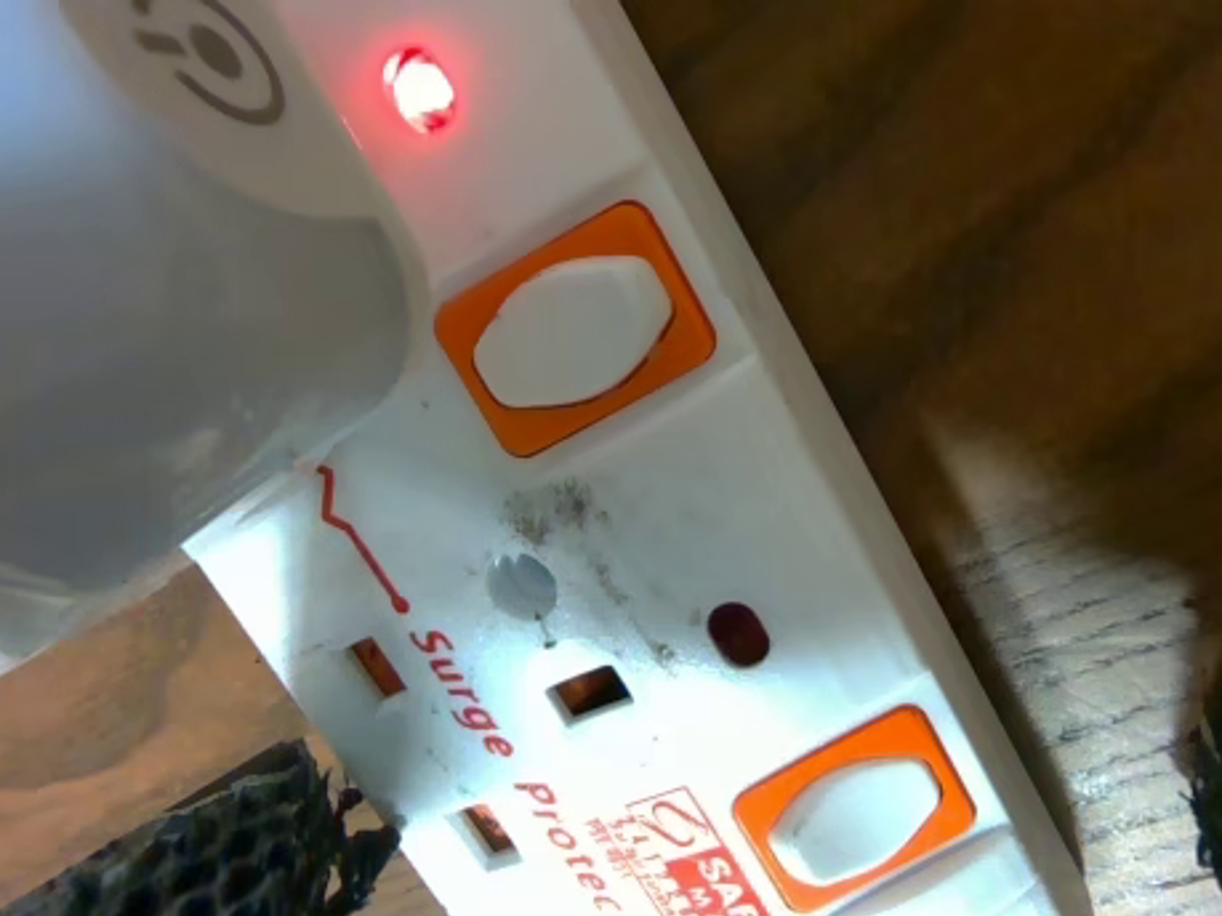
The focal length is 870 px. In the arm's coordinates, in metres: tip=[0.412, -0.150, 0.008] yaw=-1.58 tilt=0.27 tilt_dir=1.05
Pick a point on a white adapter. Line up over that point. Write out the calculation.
White adapter: at (73, 294)
Where the gripper would land: (729, 792)
Gap right in the picture ~ -0.026 m
Gap up in the picture ~ 0.057 m
Picture right, in the arm's axes = (cos(yaw), sin(yaw)) = (cos(-1.58), sin(-1.58)) = (-0.009, -1.000)
Picture up, in the arm's axes = (-sin(yaw), cos(yaw)) = (1.000, -0.009)
Move = gap right * picture right + gap up * picture up = -0.026 * (-0.009, -1.000) + 0.057 * (1.000, -0.009) = (0.057, 0.025) m
New position = tip + move = (0.412, -0.150) + (0.057, 0.025) = (0.469, -0.125) m
Distance to move = sqrt(0.057**2 + 0.025**2) = 0.062 m
Lined up before moving (within 0.02 m)? 0.062 >= 0.02, so no
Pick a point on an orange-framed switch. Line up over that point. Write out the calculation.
Orange-framed switch: at (576, 326)
Where the gripper would land: (729, 792)
Gap right in the picture ~ -0.011 m
Gap up in the picture ~ 0.051 m
Picture right, in the arm's axes = (cos(yaw), sin(yaw)) = (cos(-1.58), sin(-1.58)) = (-0.009, -1.000)
Picture up, in the arm's axes = (-sin(yaw), cos(yaw)) = (1.000, -0.009)
Move = gap right * picture right + gap up * picture up = -0.011 * (-0.009, -1.000) + 0.051 * (1.000, -0.009) = (0.051, 0.011) m
New position = tip + move = (0.412, -0.150) + (0.051, 0.011) = (0.463, -0.139) m
Distance to move = sqrt(0.051**2 + 0.011**2) = 0.052 m
Lined up before moving (within 0.02 m)? 0.052 >= 0.02, so no
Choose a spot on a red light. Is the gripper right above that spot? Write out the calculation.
Red light: at (421, 86)
Where the gripper would land: (729, 792)
Gap right in the picture ~ -0.024 m
Gap up in the picture ~ 0.070 m
Picture right, in the arm's axes = (cos(yaw), sin(yaw)) = (cos(-1.58), sin(-1.58)) = (-0.009, -1.000)
Picture up, in the arm's axes = (-sin(yaw), cos(yaw)) = (1.000, -0.009)
Move = gap right * picture right + gap up * picture up = -0.024 * (-0.009, -1.000) + 0.070 * (1.000, -0.009) = (0.070, 0.023) m
New position = tip + move = (0.412, -0.150) + (0.070, 0.023) = (0.482, -0.127) m
Distance to move = sqrt(0.070**2 + 0.023**2) = 0.074 m
Lined up (within 0.02 m)? 0.074 >= 0.02, so no
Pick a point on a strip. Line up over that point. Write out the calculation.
Strip: at (685, 613)
Where the gripper would land: (729, 792)
Gap right in the picture ~ -0.002 m
Gap up in the picture ~ 0.025 m
Picture right, in the arm's axes = (cos(yaw), sin(yaw)) = (cos(-1.58), sin(-1.58)) = (-0.009, -1.000)
Picture up, in the arm's axes = (-sin(yaw), cos(yaw)) = (1.000, -0.009)
Move = gap right * picture right + gap up * picture up = -0.002 * (-0.009, -1.000) + 0.025 * (1.000, -0.009) = (0.025, 0.002) m
New position = tip + move = (0.412, -0.150) + (0.025, 0.002) = (0.437, -0.148) m
Distance to move = sqrt(0.025**2 + 0.002**2) = 0.025 m
Lined up before moving (within 0.02 m)? 0.025 >= 0.02, so no
